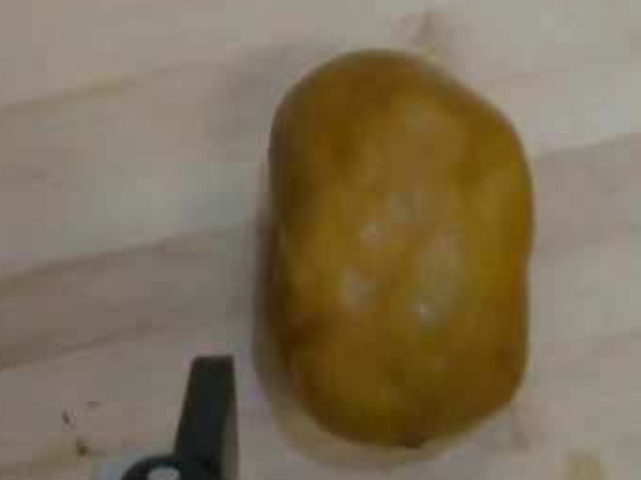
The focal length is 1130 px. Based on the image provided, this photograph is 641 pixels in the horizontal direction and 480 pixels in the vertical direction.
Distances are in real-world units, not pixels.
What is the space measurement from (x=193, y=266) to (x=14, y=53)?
0.263 feet

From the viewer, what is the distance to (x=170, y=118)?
0.30m

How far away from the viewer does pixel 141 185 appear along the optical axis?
296 millimetres

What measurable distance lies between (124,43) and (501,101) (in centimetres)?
10.4

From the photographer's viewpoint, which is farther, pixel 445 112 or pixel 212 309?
pixel 212 309

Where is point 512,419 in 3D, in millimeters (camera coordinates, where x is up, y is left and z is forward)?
(-43, -46, 277)

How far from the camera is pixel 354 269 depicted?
0.23 m

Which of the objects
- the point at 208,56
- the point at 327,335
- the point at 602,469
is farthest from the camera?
the point at 208,56

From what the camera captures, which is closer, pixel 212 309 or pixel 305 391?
pixel 305 391

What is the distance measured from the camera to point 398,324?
9.14 inches

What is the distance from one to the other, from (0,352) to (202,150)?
73 mm

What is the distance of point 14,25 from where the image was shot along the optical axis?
0.31 m

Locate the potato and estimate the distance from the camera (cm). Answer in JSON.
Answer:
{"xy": [397, 247], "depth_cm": 23.5}

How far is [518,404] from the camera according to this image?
0.913 feet

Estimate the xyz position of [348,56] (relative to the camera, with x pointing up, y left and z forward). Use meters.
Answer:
(0.044, -0.007, 0.268)

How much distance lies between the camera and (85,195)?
0.969 feet

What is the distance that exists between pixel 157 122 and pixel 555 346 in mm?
118

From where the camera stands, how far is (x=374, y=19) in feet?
1.01
